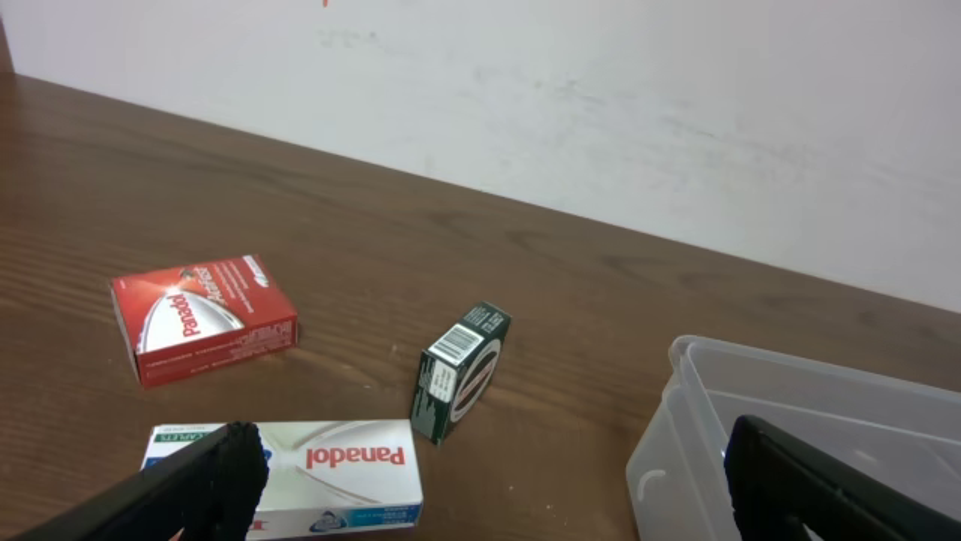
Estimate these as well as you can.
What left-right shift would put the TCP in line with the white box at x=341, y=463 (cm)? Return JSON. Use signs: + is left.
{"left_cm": 6.8}
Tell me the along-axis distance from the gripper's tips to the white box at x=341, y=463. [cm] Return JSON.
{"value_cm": 9.9}
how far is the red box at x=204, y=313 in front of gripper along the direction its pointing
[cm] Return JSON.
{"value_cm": 17.7}
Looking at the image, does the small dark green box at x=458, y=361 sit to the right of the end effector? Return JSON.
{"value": false}
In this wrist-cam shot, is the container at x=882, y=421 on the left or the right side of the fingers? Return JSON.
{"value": "right"}
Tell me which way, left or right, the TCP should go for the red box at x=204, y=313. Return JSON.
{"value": "left"}
